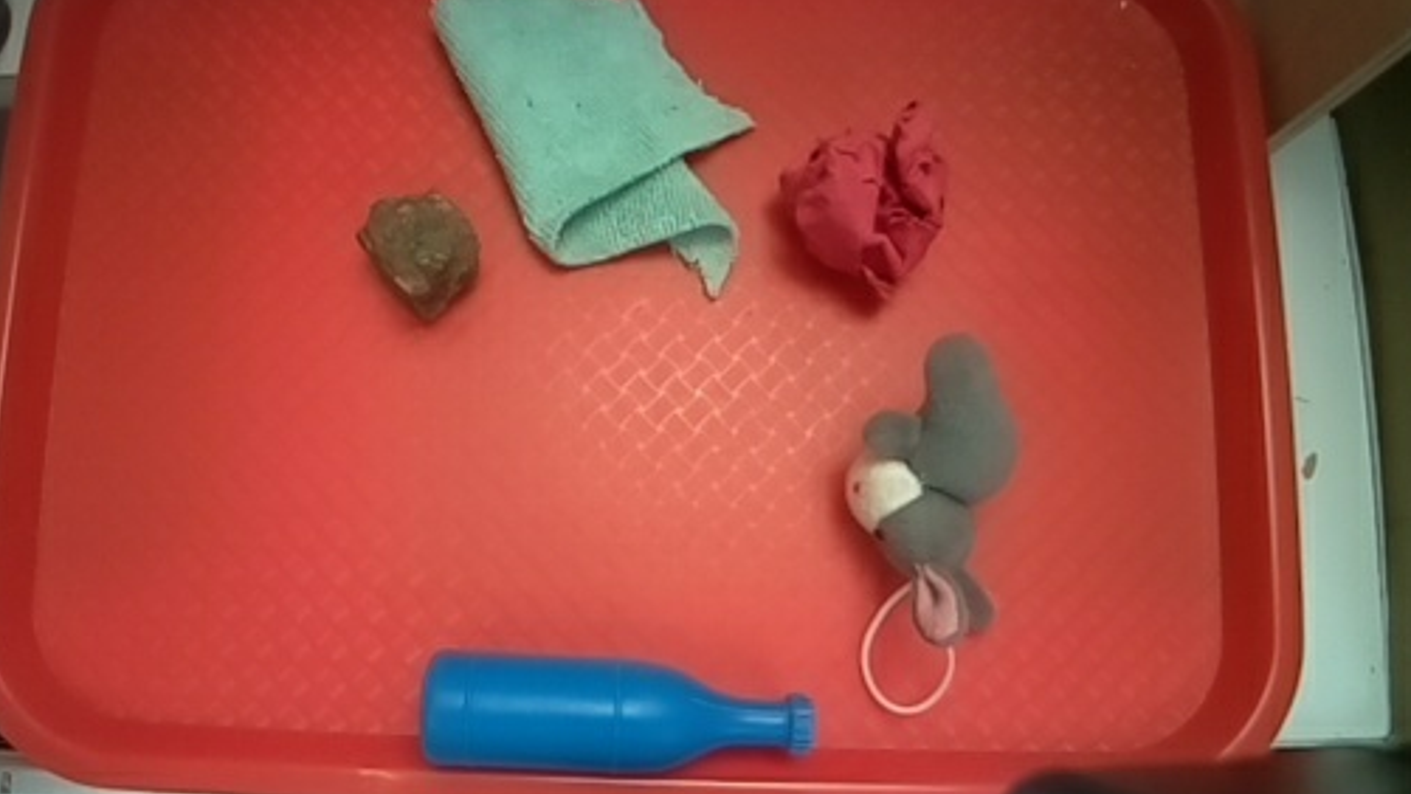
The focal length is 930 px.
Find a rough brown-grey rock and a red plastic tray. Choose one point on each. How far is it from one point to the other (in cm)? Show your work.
Rough brown-grey rock: pixel (421, 254), depth ≈ 25.5 cm
Red plastic tray: pixel (347, 581), depth ≈ 27.4 cm
Gap across the image ≈ 9.5 cm
Depth gap = 27.4 - 25.5 = 1.9 cm
Distance = √(gap across the image² + depth gap²) = √(9.5² + 1.9²) = 9.7 cm
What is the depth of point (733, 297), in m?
0.281
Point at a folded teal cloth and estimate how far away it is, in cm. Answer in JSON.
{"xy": [587, 122], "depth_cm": 27.2}
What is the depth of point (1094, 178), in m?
0.287
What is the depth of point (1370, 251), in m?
0.290
